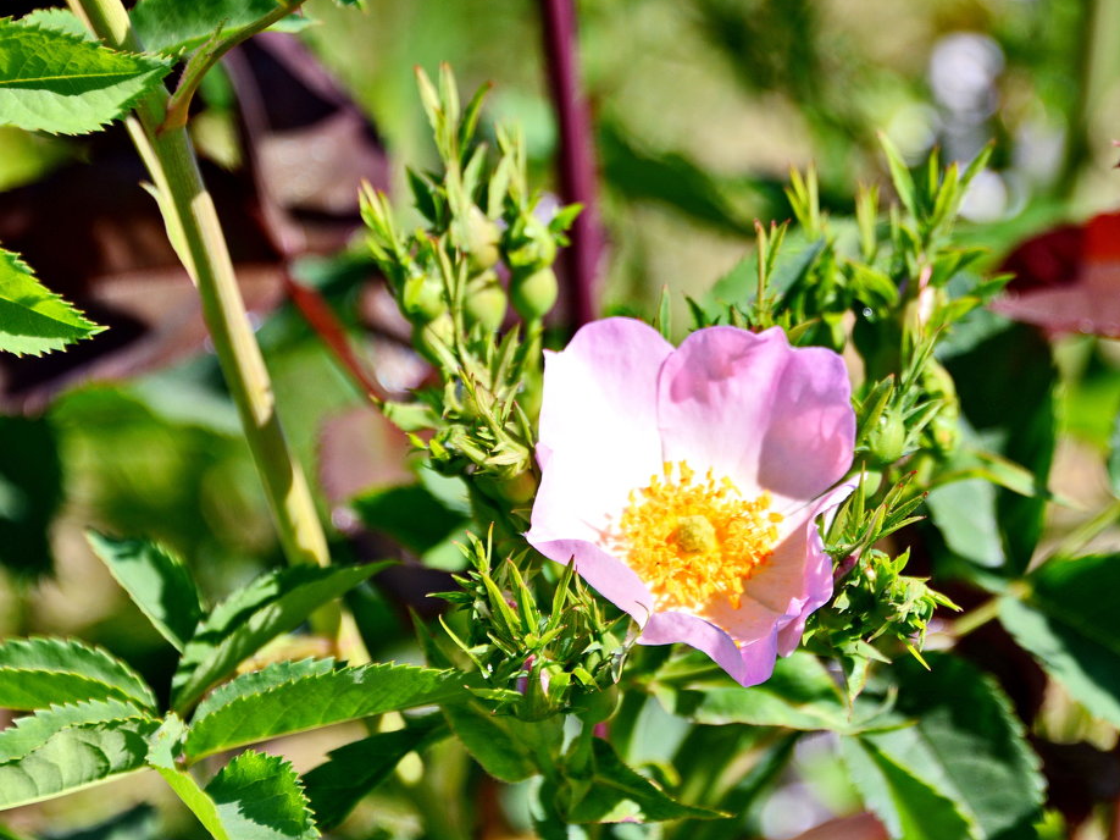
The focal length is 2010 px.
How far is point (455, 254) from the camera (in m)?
0.28
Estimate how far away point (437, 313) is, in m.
0.28
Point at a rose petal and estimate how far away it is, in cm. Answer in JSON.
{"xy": [598, 429], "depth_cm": 29.2}
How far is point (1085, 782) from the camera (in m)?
0.33
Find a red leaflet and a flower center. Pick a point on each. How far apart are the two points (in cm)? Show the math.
Red leaflet: at (1112, 275), depth ≈ 36.1 cm
Flower center: at (696, 537), depth ≈ 30.3 cm
Difference in the image plane ≈ 8.6 cm
Depth difference = 36.1 − 30.3 = 5.8 cm
Distance = √(difference in the image plane² + depth difference²) = √(8.6² + 5.8²) = 10.4 cm
